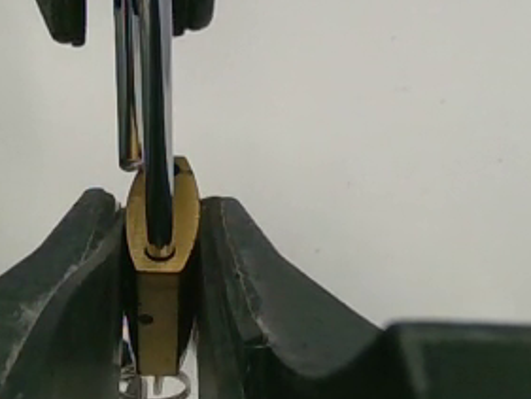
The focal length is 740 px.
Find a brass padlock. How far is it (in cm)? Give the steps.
Position in the image: (165, 282)
Edge pixels: (133, 266), (193, 266)
Apparent size = 193 − 133 = 60 px
True size ≈ 1.0 cm
Depth = focal length × true size / apparent size = 740 × 1.0 / 60 = 12.3 cm
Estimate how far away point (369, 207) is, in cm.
54.5
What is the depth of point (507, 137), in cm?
59.9
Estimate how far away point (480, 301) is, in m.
0.484
